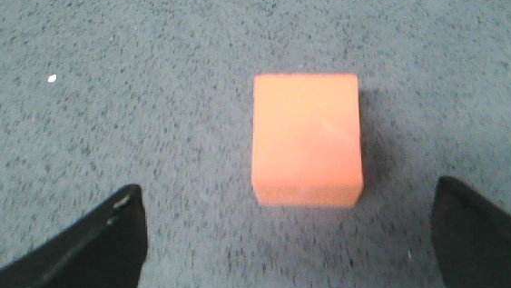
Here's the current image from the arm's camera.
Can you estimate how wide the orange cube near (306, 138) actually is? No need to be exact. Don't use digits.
six centimetres
